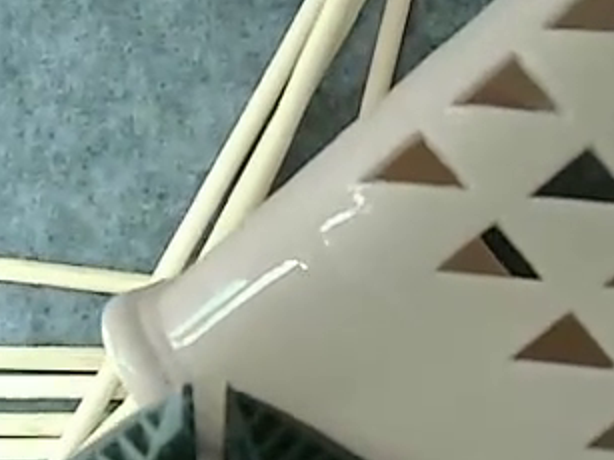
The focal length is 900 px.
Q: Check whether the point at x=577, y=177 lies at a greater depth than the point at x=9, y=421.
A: Nope.
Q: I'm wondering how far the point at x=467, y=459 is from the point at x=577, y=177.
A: Roughly 4.7 cm.
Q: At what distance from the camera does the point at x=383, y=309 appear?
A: Roughly 14.2 cm.
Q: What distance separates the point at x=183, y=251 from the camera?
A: Roughly 19.2 cm.
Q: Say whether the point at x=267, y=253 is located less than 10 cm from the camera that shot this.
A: Nope.
